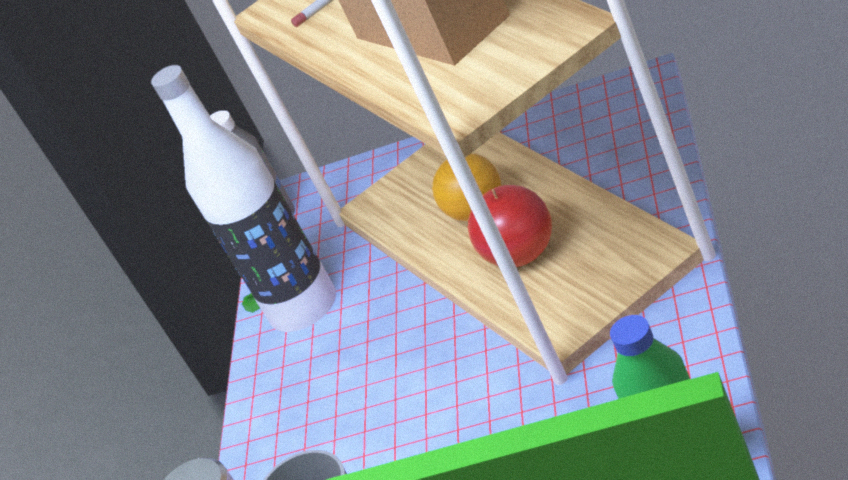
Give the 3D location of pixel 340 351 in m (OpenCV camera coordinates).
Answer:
(-0.081, 0.109, 1.555)

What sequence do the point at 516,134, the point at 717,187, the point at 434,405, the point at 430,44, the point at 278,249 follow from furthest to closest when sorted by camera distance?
1. the point at 717,187
2. the point at 516,134
3. the point at 278,249
4. the point at 434,405
5. the point at 430,44

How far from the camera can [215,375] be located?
282.3 cm

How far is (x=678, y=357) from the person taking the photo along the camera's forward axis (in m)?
1.212

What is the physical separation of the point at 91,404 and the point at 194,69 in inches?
26.92

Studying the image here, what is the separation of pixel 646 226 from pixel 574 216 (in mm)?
81

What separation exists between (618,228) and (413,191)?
0.857ft

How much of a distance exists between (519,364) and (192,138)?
1.204ft

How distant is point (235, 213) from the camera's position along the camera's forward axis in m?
1.509

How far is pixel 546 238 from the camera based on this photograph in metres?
1.495

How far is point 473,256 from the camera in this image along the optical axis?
1560 mm

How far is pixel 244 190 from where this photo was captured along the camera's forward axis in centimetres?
150.0

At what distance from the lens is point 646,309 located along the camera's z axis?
143.7 cm

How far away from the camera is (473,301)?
151.0 cm

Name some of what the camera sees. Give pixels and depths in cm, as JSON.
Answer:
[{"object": "bottle", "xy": [247, 212], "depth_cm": 151.2}]

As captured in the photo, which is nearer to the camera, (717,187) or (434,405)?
(434,405)

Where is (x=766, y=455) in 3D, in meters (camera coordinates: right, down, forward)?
(0.271, 0.171, 1.264)

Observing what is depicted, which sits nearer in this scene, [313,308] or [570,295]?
[570,295]
